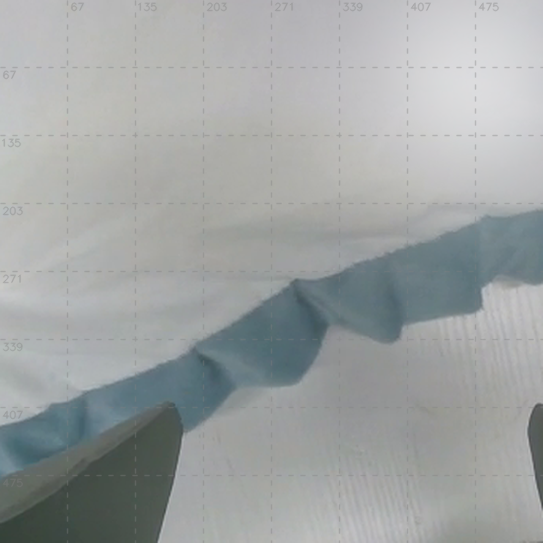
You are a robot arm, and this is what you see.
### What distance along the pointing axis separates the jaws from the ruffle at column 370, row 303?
127 mm

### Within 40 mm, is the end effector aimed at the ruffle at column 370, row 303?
nope

